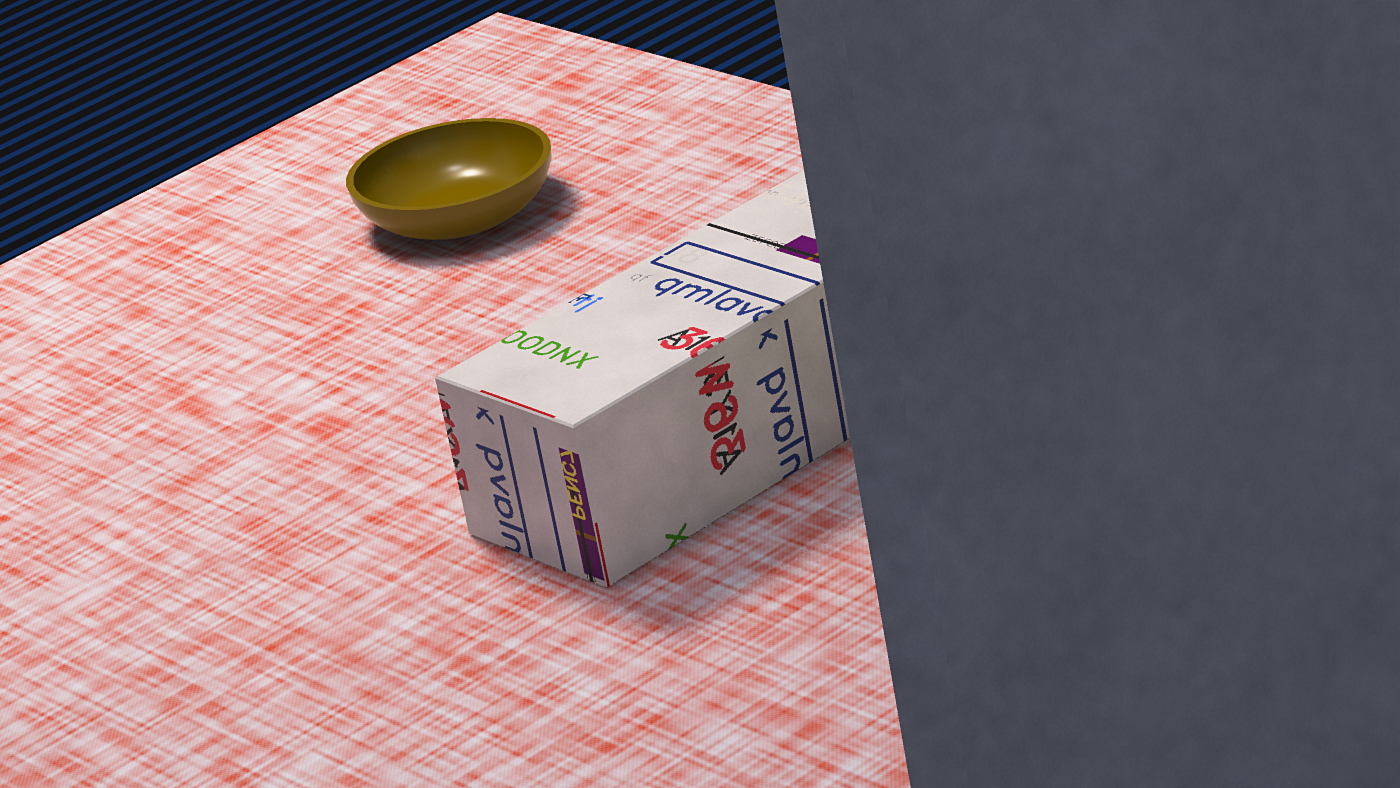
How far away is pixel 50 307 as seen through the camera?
1816 mm

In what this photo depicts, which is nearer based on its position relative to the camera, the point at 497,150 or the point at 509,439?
the point at 509,439

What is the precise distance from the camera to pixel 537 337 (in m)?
1.573

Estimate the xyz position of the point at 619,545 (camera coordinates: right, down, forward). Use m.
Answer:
(-0.027, 0.051, 1.538)

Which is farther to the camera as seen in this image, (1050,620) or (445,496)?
(445,496)

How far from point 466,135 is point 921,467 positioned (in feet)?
2.843

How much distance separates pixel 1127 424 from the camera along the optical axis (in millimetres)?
1051

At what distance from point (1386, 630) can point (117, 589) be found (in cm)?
59.2

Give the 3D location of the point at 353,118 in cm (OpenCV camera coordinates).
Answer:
(-14.7, -11.7, 193.5)

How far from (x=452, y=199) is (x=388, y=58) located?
245.2cm

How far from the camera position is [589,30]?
4246 mm

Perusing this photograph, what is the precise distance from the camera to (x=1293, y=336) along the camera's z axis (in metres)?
1.086

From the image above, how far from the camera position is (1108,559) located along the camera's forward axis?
3.469ft

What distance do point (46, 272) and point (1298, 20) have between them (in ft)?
2.909

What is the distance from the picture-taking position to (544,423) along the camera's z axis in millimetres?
1522

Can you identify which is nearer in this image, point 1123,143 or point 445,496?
point 1123,143

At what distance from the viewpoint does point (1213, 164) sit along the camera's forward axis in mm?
1050
